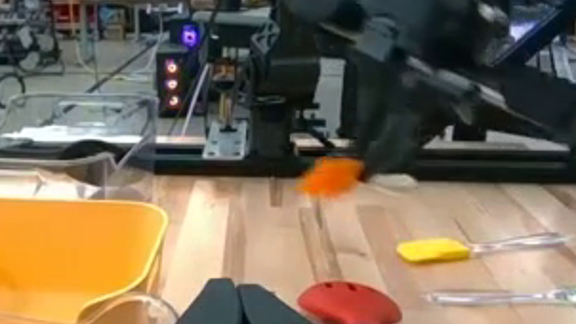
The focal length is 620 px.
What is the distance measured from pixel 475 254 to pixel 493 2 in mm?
271

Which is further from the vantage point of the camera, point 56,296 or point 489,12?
point 56,296

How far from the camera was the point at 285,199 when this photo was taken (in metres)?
0.684

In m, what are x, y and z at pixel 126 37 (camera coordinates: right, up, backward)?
(-1.221, 0.942, -4.579)

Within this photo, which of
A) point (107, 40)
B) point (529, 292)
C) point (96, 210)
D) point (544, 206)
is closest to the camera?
point (96, 210)

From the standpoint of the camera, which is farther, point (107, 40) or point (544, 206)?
point (107, 40)

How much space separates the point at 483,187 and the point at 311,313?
15.30 inches

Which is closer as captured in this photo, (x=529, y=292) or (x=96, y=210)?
(x=96, y=210)

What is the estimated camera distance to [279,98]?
74.2 centimetres

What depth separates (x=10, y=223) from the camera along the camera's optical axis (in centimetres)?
44.7

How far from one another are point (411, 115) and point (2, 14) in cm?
457.1

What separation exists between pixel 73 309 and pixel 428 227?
354 millimetres

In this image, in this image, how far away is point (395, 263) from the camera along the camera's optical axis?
1.811 feet

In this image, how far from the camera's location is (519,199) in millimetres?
724

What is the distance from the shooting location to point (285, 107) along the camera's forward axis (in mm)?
751

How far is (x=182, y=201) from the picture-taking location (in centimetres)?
66.3

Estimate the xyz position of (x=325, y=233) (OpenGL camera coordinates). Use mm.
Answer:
(33, -69, -601)

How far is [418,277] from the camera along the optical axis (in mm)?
531

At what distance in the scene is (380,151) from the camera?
0.407 m

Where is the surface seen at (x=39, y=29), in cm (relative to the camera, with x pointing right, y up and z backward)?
(-183.8, 98.6, -438.1)

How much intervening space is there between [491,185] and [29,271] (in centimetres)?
53.1

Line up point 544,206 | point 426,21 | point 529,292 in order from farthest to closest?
point 544,206 > point 529,292 > point 426,21

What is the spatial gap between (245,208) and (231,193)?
0.138 ft
